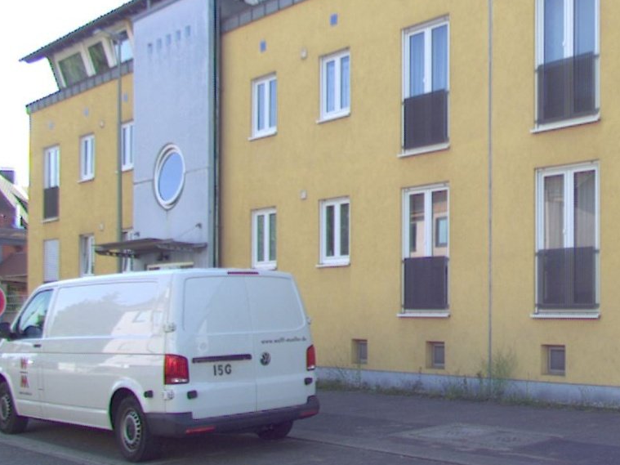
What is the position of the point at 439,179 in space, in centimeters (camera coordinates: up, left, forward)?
(89, -219, 1384)

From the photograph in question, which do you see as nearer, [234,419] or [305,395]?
[234,419]

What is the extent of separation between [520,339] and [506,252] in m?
1.35

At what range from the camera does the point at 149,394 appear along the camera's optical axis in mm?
8311

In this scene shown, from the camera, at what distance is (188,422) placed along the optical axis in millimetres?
8089

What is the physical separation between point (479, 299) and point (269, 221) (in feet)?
20.9

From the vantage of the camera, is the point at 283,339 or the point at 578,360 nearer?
the point at 283,339

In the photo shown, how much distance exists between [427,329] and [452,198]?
2226mm

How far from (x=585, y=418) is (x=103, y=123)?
17.8 metres

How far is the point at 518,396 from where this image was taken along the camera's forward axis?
38.3 ft

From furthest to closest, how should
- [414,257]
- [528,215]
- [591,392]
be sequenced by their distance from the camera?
[414,257], [528,215], [591,392]

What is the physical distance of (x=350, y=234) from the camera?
51.1 ft

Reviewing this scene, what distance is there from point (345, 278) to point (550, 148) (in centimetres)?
511

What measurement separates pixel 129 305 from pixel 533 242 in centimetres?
615

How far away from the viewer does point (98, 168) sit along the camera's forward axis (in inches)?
961

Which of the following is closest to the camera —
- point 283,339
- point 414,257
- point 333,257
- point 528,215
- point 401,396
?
point 283,339

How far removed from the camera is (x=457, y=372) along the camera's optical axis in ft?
43.3

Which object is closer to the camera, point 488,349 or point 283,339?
point 283,339

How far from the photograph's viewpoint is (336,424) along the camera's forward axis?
33.6ft

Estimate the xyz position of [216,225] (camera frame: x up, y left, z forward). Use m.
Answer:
(0.13, 2.02, 19.23)

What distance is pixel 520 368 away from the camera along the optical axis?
1215 cm

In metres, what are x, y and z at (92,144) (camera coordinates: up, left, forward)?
(2.33, 5.87, 24.77)

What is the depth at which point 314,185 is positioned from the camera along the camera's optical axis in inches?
653
